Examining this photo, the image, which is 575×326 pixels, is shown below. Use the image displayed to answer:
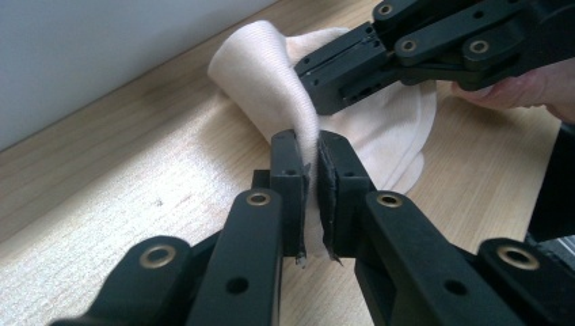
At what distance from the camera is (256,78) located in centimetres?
10.1

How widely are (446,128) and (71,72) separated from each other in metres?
0.19

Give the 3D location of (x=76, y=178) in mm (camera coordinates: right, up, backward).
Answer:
(-76, -6, -105)

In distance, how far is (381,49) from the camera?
0.362ft

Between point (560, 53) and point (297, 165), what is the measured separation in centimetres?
9.6

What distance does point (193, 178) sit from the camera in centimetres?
11.9

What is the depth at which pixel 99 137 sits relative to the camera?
114 millimetres

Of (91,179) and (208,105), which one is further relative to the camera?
(208,105)

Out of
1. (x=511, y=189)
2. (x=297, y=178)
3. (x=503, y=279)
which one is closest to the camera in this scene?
(x=503, y=279)

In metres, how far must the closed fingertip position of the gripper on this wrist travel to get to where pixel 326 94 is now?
0.03

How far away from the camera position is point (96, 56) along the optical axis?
104mm

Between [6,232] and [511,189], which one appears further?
[511,189]

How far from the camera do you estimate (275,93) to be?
102 mm

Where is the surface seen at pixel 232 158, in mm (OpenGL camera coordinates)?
(-24, 2, -128)

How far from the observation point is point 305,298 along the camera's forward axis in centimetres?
11.1

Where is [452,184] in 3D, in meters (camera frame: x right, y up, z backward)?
(0.090, -0.011, -0.160)

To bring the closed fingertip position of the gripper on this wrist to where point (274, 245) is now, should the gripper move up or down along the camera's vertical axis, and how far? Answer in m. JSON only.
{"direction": "down", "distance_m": 0.021}

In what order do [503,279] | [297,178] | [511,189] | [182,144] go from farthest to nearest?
1. [511,189]
2. [182,144]
3. [297,178]
4. [503,279]

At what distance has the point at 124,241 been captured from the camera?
101 millimetres

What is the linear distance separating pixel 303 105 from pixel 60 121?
0.307 feet

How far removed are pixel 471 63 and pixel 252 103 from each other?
75 millimetres

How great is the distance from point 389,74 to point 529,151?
147 millimetres

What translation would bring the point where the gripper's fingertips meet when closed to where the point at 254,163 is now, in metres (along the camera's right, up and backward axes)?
(-0.019, -0.005, -0.022)

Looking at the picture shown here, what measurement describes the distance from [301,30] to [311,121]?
4.01 inches

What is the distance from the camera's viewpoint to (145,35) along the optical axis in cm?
11.4

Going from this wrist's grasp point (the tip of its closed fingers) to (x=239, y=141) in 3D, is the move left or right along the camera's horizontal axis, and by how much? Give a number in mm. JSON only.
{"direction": "left", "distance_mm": 26}

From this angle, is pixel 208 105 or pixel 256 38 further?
pixel 208 105
